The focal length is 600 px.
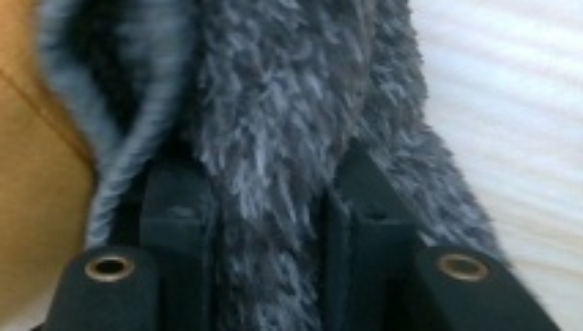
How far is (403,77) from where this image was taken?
11.3 cm

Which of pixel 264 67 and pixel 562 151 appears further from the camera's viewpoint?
pixel 562 151

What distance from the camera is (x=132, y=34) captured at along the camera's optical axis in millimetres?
84

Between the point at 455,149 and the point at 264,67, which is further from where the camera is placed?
the point at 455,149

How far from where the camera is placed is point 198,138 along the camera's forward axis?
0.276 ft

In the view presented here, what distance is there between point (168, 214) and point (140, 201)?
1.6 centimetres

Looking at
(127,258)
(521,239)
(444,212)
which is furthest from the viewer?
(521,239)

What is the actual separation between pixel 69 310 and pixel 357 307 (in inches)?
1.45

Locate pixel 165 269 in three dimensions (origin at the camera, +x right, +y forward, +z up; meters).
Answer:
(-0.016, 0.075, -0.013)

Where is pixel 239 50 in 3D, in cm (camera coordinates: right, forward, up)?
(-0.7, 8.1, 1.6)

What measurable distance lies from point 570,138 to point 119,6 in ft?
0.408

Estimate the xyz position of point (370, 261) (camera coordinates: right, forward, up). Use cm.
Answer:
(1.0, 7.8, -1.2)

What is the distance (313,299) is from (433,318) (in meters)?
0.022

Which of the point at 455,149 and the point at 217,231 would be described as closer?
the point at 217,231

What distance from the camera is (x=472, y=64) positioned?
0.535ft

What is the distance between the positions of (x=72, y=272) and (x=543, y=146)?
129mm

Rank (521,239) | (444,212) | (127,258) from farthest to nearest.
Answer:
(521,239)
(444,212)
(127,258)

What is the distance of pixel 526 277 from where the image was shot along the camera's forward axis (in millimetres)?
152

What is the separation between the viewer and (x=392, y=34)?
11.3 centimetres

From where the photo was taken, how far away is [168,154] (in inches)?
3.51

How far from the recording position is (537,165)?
159 millimetres

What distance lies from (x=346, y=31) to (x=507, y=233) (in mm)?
89

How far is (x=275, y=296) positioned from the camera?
84 millimetres
